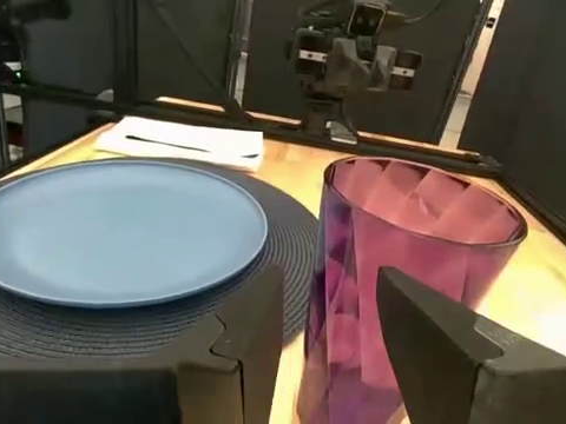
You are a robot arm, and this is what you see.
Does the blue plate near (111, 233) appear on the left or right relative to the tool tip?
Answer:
Left.
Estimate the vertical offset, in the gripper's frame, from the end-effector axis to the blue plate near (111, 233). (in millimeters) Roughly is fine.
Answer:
Down: 89 millimeters.
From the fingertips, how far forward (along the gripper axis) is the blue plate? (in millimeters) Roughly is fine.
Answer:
237 millimeters.
